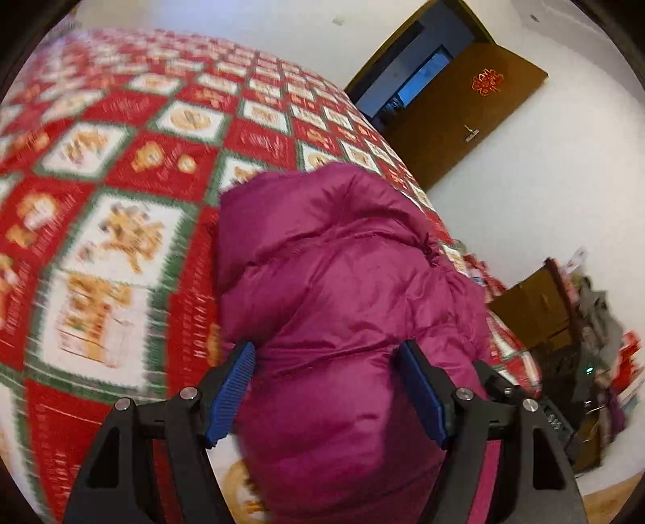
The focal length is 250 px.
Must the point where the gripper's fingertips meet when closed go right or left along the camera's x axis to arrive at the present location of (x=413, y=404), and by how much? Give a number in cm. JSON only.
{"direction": "right", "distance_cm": 3.6}

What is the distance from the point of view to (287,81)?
571 millimetres

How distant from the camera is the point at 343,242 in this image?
13.7cm

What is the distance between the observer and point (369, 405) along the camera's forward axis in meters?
0.091

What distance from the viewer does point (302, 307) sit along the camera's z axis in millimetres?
114

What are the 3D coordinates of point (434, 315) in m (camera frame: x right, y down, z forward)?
(0.061, 0.021, 0.130)

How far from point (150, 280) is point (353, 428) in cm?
13.7

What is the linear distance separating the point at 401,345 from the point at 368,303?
0.026 meters

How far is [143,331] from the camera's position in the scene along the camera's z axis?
0.107m

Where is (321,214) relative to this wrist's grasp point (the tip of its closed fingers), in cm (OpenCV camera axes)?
(-0.2, -7.2, 1.3)

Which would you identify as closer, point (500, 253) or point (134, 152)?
point (134, 152)

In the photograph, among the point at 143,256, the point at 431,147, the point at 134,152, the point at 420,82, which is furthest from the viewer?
the point at 420,82

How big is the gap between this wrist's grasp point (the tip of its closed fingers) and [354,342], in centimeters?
2.7

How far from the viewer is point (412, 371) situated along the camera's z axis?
0.306 ft

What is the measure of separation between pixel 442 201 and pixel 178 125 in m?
2.214

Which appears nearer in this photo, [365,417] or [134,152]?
[365,417]

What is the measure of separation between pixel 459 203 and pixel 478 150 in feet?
1.780

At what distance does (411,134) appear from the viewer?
7.079 ft

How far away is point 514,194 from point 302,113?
1.764 m

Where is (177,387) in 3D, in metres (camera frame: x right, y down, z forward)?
(-0.077, 0.057, 0.103)

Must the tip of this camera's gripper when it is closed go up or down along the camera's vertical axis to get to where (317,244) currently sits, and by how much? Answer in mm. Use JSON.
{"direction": "up", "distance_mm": 53}

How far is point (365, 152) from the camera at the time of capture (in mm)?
461

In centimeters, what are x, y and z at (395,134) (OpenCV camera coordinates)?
(77.6, -159.3, 234.8)

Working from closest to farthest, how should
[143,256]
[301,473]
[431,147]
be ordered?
[301,473] < [143,256] < [431,147]

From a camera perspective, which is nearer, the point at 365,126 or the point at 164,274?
the point at 164,274

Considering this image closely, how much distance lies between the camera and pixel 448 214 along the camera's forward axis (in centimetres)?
192.2

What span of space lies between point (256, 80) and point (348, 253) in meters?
0.616
